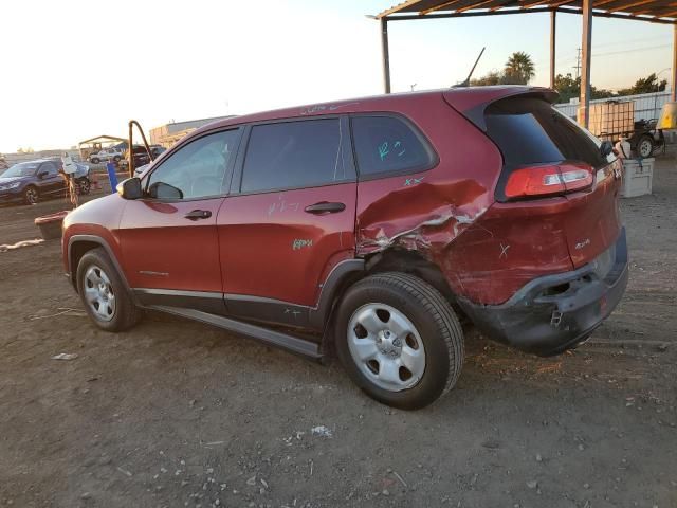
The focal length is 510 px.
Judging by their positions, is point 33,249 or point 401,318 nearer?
point 401,318

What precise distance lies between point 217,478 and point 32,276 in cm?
611

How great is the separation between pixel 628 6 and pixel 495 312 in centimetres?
1396

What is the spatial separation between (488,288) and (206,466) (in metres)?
1.73

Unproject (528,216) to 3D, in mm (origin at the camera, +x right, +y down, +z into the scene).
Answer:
(915, -181, 2438)

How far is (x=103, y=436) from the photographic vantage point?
117 inches

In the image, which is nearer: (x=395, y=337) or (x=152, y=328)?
(x=395, y=337)

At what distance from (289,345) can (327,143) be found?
1.32 m

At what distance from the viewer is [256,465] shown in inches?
104

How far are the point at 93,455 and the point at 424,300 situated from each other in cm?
202

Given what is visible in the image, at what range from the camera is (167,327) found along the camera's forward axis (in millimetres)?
4676

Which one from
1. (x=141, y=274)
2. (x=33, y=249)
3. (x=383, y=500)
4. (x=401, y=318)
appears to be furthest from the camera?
(x=33, y=249)

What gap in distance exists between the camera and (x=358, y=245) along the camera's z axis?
2900mm

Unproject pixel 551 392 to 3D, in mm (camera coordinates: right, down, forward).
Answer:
(1299, 841, 3082)

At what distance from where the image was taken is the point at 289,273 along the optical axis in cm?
321

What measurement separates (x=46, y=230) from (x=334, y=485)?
973 centimetres

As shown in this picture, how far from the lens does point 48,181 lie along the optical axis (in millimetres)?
18938

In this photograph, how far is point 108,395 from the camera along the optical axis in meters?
3.48

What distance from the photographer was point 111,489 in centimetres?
252

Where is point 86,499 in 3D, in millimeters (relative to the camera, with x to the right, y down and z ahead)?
(-1227, 1191, 2459)

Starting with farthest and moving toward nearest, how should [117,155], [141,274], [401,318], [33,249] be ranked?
[117,155]
[33,249]
[141,274]
[401,318]

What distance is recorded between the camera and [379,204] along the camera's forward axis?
2822 mm

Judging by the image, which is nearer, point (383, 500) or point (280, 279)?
point (383, 500)
